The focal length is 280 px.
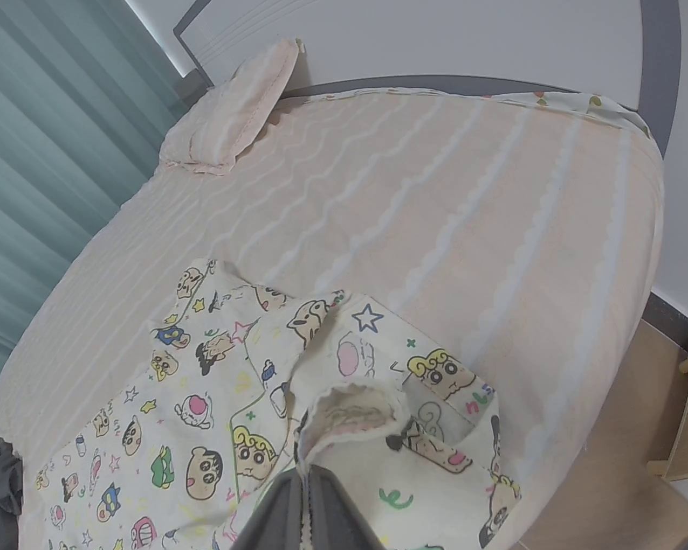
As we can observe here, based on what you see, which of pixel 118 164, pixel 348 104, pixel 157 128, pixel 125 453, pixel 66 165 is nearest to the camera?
pixel 125 453

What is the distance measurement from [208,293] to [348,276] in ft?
0.657

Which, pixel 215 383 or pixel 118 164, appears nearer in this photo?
pixel 215 383

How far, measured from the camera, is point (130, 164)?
1173 millimetres

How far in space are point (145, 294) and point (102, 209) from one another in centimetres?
118.3

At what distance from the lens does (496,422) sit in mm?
156

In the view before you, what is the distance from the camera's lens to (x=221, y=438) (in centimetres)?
21.4

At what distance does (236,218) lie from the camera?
0.447 metres

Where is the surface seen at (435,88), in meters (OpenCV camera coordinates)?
(0.194, -0.383, 0.527)

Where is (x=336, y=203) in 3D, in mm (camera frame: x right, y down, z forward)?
(-8, -95, 374)

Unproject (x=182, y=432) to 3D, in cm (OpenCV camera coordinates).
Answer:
(-16.3, 15.8, 22.5)

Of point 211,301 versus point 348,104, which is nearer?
point 211,301

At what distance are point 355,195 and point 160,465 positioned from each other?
0.398 metres

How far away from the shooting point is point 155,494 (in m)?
0.186

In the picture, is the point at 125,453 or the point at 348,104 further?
the point at 348,104

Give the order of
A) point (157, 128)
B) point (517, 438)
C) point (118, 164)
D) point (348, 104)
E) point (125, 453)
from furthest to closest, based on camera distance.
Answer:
point (157, 128) → point (118, 164) → point (348, 104) → point (125, 453) → point (517, 438)

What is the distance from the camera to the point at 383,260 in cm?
28.9

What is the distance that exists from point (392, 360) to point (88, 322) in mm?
672

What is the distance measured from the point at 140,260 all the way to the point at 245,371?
18.10 inches

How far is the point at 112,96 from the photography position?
100.5 centimetres

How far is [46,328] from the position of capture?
615 mm

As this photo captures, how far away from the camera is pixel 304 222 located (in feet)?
1.224

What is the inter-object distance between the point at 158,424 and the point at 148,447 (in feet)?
0.123
